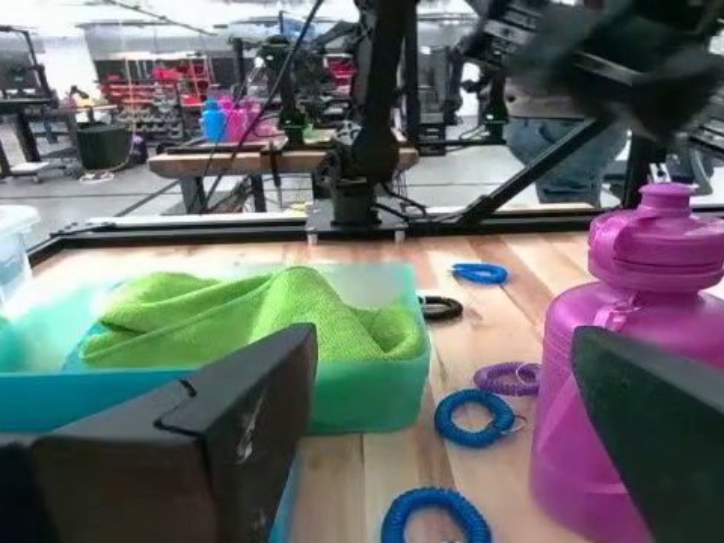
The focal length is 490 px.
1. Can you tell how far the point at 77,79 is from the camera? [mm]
About 3895 mm.
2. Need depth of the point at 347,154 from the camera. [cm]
About 67.5 cm.
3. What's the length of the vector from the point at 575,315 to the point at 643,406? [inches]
About 5.3 in.
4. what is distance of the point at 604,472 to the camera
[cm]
About 20.9 cm.
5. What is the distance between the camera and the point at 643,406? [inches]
About 3.0 in.
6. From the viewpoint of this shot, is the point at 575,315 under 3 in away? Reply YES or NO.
NO.
